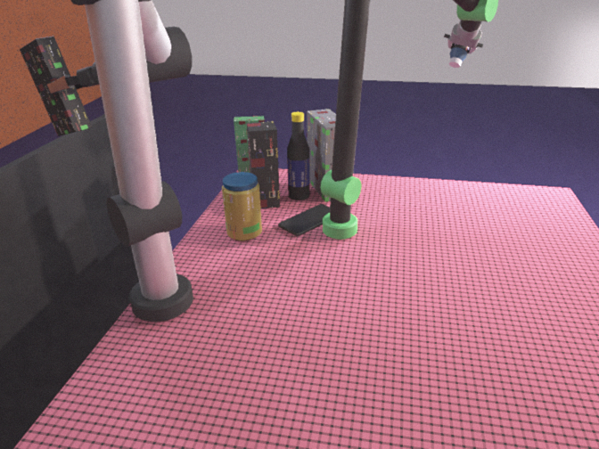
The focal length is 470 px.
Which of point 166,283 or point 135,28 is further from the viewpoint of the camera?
point 166,283

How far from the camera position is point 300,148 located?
3.942 ft

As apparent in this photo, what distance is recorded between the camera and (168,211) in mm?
783

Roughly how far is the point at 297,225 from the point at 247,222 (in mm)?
133

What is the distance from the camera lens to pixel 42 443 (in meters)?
0.644

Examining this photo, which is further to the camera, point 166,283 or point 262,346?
point 166,283

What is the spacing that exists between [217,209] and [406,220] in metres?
0.487

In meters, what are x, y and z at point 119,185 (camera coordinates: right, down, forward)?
(-0.285, -0.061, 0.747)

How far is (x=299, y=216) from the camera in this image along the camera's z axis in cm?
117.7

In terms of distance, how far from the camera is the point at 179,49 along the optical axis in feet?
2.659

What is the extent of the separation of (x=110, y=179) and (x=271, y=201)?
47.4 cm

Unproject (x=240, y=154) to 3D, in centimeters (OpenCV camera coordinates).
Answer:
(-17.6, -20.7, 138.4)

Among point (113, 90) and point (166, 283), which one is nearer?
point (113, 90)

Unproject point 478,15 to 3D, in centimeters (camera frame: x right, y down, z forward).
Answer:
(40.2, -47.1, 104.3)

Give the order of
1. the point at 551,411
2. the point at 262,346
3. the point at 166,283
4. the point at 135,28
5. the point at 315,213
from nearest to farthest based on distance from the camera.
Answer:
1. the point at 135,28
2. the point at 551,411
3. the point at 262,346
4. the point at 166,283
5. the point at 315,213

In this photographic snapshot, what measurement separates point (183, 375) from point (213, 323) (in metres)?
0.123

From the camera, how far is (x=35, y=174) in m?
1.045

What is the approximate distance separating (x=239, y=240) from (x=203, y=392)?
1.425 feet

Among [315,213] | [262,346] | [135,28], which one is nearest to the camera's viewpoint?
[135,28]

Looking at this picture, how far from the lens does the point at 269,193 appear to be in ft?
3.980

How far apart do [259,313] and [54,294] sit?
584mm

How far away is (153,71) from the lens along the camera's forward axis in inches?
31.41

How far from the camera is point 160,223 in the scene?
77.9cm
